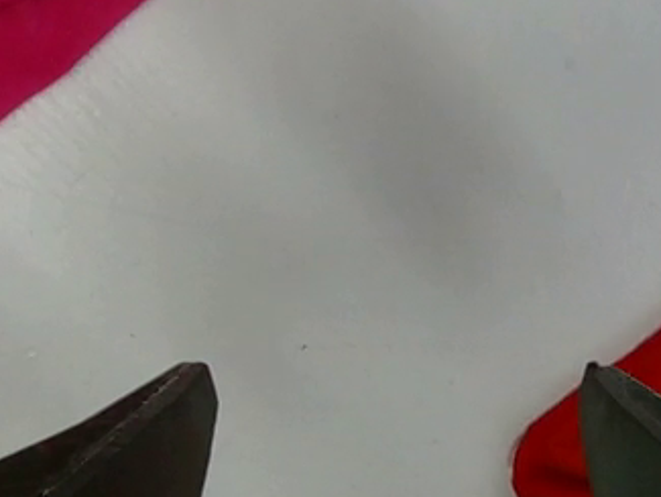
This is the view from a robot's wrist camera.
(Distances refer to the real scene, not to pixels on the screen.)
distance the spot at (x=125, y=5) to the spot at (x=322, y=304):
12.4 cm
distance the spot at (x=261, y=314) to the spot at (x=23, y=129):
10.2 cm
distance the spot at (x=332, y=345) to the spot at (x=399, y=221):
5.6 cm
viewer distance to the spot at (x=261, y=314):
30.0 cm
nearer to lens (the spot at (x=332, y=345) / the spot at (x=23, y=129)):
the spot at (x=23, y=129)
